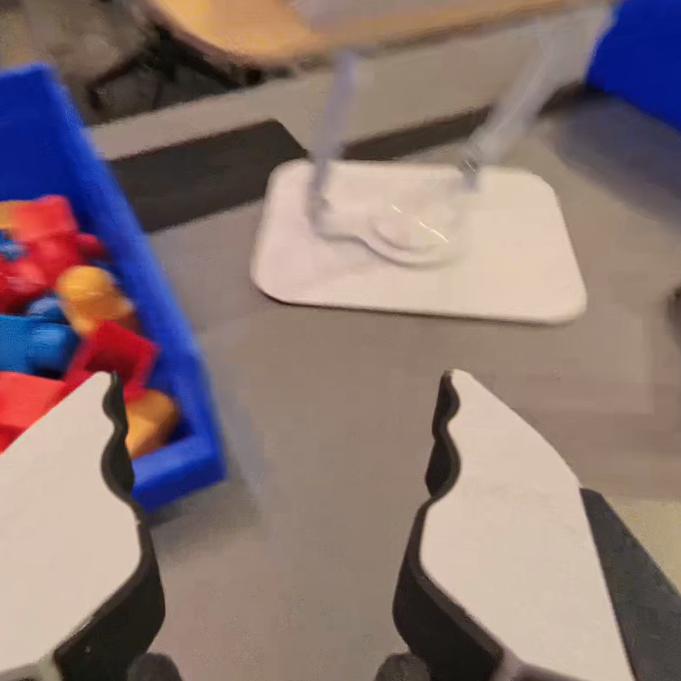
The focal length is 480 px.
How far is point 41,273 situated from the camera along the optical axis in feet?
0.859

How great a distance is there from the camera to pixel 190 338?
175 millimetres

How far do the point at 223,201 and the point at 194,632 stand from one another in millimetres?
328

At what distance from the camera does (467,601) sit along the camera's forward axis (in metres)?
0.065

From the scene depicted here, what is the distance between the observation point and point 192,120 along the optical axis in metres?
0.491

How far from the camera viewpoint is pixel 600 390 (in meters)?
0.307

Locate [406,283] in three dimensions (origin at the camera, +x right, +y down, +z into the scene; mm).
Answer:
(42, -35, 352)

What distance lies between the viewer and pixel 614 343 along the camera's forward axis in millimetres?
332

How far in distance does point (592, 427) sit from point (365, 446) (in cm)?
13.0

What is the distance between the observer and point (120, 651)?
6.0cm

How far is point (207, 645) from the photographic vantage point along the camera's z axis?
0.630ft

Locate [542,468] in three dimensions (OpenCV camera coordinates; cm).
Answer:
(3.7, 2.5, 9.3)

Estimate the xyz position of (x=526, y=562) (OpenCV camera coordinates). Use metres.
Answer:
(0.028, 0.034, 0.072)

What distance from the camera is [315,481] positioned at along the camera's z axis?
251mm
